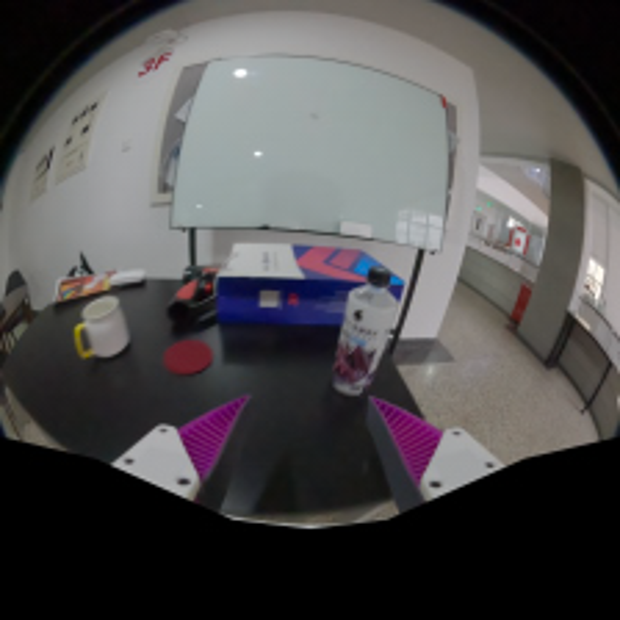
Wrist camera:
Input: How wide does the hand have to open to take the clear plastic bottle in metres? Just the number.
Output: 0.058
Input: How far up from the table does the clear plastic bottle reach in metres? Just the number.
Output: 0.184
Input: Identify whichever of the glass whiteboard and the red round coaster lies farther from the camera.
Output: glass whiteboard
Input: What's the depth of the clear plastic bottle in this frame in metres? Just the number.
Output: 0.283
